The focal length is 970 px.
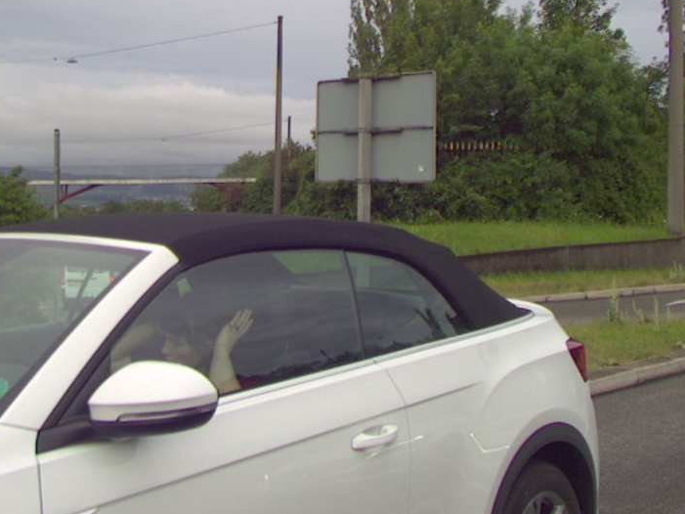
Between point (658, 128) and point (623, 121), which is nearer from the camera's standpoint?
point (623, 121)

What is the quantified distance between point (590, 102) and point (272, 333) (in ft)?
103

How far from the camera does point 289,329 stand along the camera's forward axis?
13.3 ft

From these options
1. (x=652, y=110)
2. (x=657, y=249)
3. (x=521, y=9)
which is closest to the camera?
(x=657, y=249)

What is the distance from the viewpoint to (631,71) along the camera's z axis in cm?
3543

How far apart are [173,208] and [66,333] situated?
2.84 feet

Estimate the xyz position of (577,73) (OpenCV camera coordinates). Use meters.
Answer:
(7.72, -5.97, 34.28)

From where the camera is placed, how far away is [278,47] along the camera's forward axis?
42.5 metres

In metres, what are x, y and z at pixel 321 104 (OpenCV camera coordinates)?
(-0.36, -2.25, 14.95)

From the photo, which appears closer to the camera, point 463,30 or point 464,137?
point 464,137

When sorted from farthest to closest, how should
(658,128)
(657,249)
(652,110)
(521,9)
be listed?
(521,9) > (658,128) > (652,110) > (657,249)

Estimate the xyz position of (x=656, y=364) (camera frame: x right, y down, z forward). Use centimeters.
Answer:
(307, 104, 1046)

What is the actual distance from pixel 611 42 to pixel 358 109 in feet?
75.7

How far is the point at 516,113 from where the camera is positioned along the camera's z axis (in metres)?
34.9

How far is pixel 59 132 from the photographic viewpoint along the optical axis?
1585 centimetres

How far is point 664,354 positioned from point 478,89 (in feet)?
80.2

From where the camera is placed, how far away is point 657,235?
92.2 ft

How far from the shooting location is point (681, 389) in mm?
9630

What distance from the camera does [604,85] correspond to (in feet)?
110

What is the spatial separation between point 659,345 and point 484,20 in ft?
85.6

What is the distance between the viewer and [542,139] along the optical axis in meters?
34.2

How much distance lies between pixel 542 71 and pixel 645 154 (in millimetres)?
4563

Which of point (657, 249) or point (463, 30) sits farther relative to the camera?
point (463, 30)
